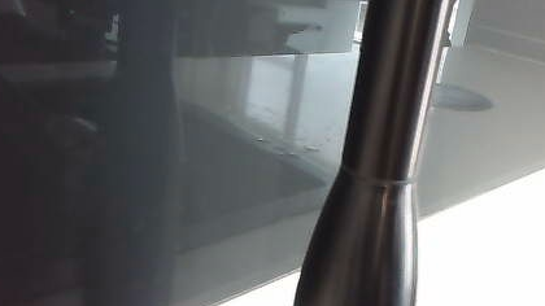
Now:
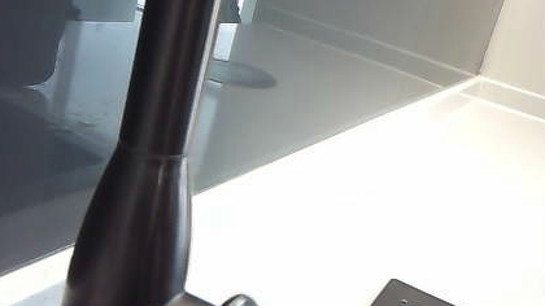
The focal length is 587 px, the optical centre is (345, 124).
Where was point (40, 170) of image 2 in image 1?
[269, 196]
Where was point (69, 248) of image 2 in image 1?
[296, 272]
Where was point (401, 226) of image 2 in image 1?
out of view
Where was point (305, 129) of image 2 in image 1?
[528, 155]
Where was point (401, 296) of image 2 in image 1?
out of view
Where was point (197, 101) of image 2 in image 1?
[422, 122]
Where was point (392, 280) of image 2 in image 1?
out of view
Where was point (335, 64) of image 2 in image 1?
out of view
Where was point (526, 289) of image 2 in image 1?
out of view
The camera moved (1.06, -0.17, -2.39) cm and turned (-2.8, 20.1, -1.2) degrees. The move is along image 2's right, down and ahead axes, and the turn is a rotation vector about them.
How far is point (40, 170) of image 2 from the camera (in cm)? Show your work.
Match in image 1: (269, 196)
Lens distortion: small
Corrected for the turn = (269, 196) rotated by (2.8, -20.1, 1.2) degrees = (39, 169)
Parallax in x = 39 - 40 = -1 px, too small to triangulate
Estimated depth: about 27.2 cm
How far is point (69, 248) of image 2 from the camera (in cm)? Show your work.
Match in image 1: (296, 272)
Lens distortion: small
Corrected for the turn = (296, 272) rotated by (2.8, -20.1, 1.2) degrees = (72, 251)
Parallax in x = 72 - 69 = 3 px, too small to triangulate
Estimated depth: about 30.5 cm
